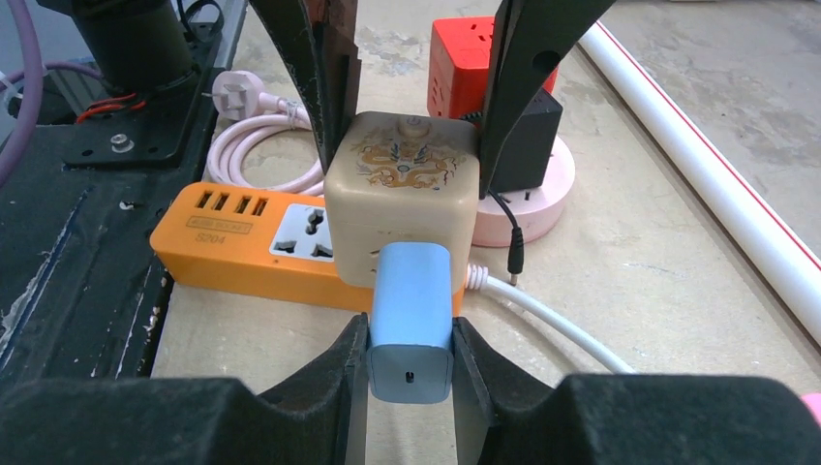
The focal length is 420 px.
A ruler laid along the light-blue rectangular plastic plug would read about 54 mm.
The estimated depth of the beige dragon-printed cube socket from the camera is 149 mm.
The actual distance between the beige dragon-printed cube socket at pixel x=402, y=185 and the light-blue rectangular plastic plug at pixel x=410, y=321 is close to 50 mm.
The light-blue rectangular plastic plug measures 24 mm across.
The distance from the camera to the light-blue rectangular plastic plug is 124 mm.
